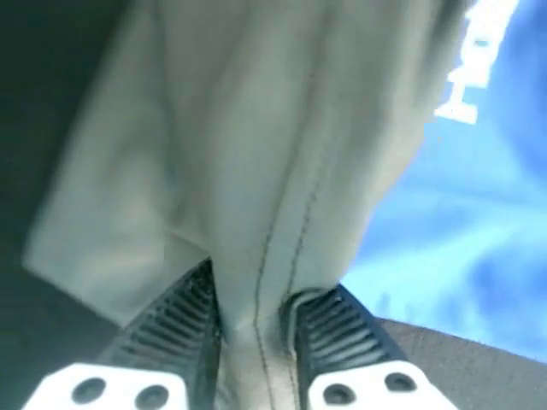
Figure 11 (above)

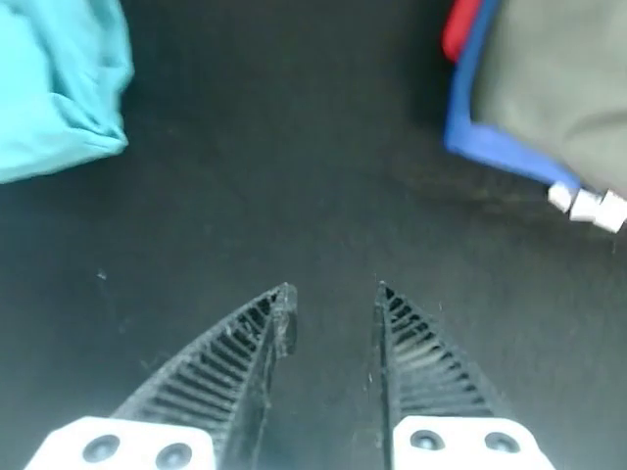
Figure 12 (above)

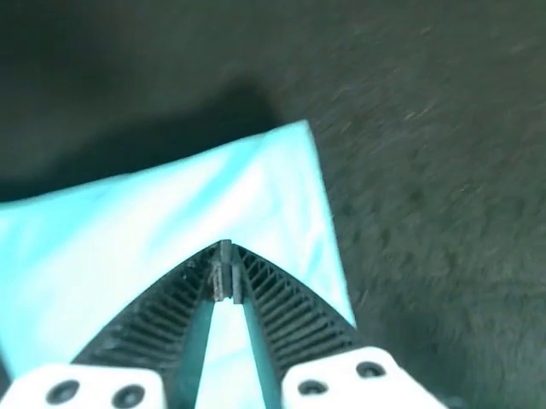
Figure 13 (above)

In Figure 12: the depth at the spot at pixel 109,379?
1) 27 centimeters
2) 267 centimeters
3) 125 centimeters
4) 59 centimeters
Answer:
1)
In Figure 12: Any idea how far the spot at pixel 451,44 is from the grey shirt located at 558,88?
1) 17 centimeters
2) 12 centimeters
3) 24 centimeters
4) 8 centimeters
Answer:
4)
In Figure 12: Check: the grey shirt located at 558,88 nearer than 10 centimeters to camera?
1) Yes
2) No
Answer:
2)
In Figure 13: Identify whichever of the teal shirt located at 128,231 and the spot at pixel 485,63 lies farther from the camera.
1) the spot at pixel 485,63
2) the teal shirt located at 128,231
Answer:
2)
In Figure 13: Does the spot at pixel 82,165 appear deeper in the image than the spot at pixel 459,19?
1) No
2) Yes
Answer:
2)
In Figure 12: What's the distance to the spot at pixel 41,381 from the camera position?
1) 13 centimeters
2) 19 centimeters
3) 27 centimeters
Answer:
3)
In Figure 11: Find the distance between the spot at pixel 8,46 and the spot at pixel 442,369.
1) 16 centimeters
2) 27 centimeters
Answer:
2)
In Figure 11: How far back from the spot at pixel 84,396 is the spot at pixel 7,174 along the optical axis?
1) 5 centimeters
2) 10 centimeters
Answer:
2)
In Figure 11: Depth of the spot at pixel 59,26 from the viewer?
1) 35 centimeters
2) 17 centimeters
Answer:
2)
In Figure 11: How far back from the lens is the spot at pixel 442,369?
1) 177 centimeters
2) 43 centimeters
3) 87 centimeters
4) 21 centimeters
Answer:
4)
